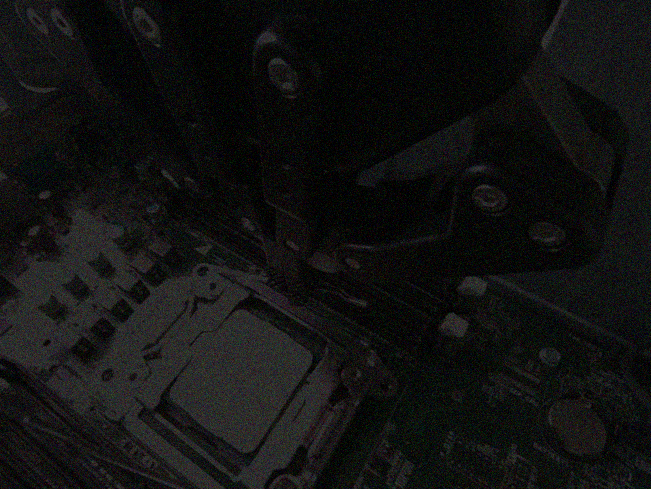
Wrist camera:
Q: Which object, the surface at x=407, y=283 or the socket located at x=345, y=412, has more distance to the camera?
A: The surface at x=407, y=283.
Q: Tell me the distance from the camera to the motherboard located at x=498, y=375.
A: 6.3 inches.
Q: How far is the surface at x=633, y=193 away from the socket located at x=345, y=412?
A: 8.1 inches.
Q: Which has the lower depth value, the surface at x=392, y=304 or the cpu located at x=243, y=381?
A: The cpu located at x=243, y=381.
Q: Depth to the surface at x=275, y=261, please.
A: 5.5 inches.
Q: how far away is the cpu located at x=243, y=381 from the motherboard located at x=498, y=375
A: 4.0 inches.
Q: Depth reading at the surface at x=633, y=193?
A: 8.9 inches.
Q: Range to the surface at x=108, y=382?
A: 6.1 inches.
